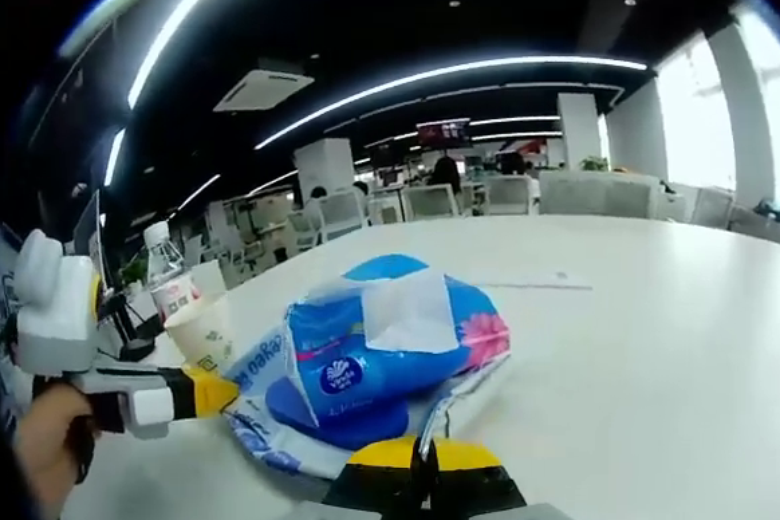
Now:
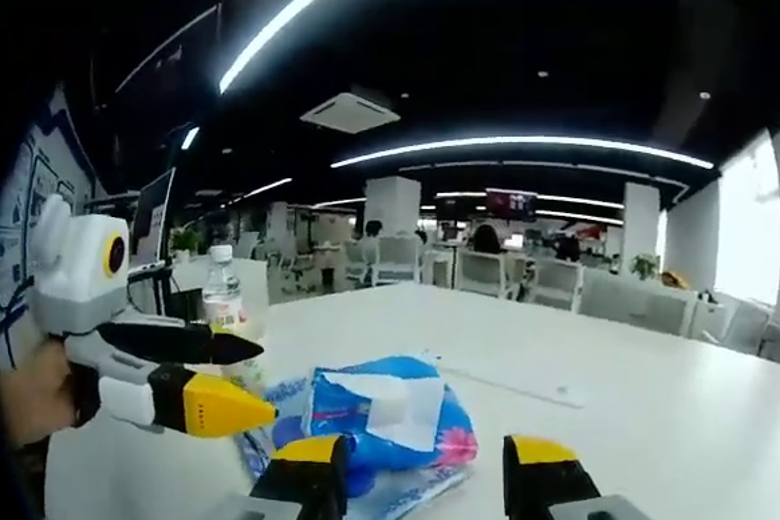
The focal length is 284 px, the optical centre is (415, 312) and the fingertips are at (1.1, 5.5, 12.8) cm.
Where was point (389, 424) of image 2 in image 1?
[391, 325]
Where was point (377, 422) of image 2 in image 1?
[375, 330]
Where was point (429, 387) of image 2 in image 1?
[429, 280]
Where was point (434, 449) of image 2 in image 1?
[460, 346]
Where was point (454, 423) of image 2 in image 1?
[471, 310]
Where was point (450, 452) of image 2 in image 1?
[480, 345]
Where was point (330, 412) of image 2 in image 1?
[317, 347]
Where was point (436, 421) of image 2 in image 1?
[451, 313]
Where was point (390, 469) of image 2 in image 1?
[416, 391]
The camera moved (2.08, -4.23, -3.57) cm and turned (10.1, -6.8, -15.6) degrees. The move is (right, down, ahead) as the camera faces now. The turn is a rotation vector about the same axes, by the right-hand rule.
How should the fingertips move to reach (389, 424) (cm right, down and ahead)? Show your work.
Same point in image 1: (391, 325)
Lens distortion: too large to triangulate
Depth ≈ 19.6 cm
Right of the camera ≈ -2.0 cm
Down from the camera ≈ 8.2 cm
From the fingertips = (right, down, depth) - fingertips = (-2.0, 8.2, 19.6) - (1.1, 5.5, 12.8) = (-3.1, 2.7, 6.8) cm
Between the fingers? no
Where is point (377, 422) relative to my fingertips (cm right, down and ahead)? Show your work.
Same point in image 1: (375, 330)
Lens distortion: too large to triangulate
Depth ≈ 19.3 cm
Right of the camera ≈ -2.8 cm
Down from the camera ≈ 8.0 cm
From the fingertips = (right, down, depth) - fingertips = (-2.8, 8.0, 19.3) - (1.1, 5.5, 12.8) = (-3.9, 2.5, 6.5) cm
Between the fingers? no
